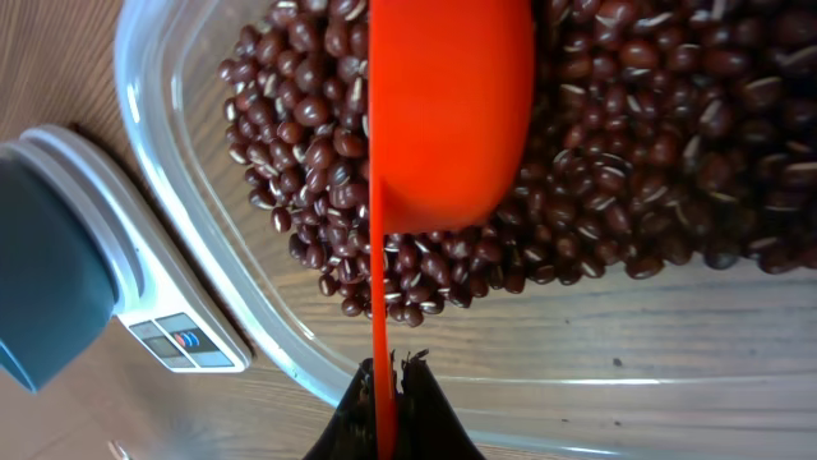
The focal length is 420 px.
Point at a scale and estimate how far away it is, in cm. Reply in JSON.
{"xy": [166, 308], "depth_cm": 30.3}
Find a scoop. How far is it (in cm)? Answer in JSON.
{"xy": [449, 45], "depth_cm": 7.8}
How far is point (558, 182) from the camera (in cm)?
9.9
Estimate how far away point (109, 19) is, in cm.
21.4
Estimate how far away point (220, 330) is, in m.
0.29
